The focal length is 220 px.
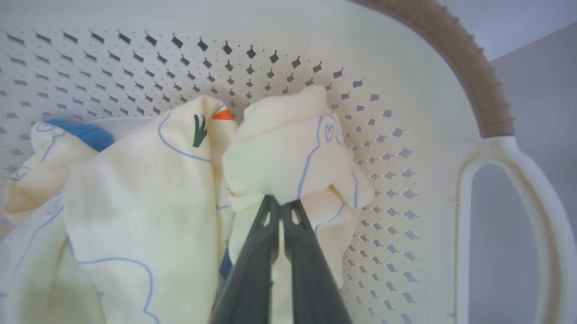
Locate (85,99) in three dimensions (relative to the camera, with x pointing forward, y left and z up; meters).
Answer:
(0.139, 0.132, 0.038)

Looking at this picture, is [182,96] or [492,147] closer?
[492,147]

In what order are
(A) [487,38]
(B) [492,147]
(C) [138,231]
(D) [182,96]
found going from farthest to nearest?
(A) [487,38] > (D) [182,96] > (C) [138,231] > (B) [492,147]

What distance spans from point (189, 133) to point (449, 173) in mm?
139

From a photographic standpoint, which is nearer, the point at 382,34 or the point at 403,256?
the point at 382,34

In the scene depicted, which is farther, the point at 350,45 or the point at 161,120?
the point at 161,120

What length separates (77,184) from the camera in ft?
0.35

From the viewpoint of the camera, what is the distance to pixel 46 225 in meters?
0.10

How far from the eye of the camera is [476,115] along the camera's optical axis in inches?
3.51

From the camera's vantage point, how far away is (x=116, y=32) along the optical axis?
0.317ft

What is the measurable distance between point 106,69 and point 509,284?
1.419 feet

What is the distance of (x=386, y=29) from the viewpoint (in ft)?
0.29

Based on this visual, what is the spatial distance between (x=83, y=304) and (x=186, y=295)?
0.05 metres

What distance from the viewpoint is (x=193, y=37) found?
104mm

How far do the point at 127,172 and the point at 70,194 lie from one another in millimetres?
26

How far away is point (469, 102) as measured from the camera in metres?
0.09

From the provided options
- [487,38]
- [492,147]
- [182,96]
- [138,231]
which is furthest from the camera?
[487,38]

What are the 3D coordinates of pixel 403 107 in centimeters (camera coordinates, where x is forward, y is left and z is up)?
(11.3, -5.9, 2.6)

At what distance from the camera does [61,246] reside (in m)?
0.10

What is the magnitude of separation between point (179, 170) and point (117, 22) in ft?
0.24

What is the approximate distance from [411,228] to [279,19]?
127 millimetres

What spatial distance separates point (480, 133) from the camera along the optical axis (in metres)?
0.09

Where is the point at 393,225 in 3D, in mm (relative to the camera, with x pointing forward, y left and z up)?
(135, -64, -41)
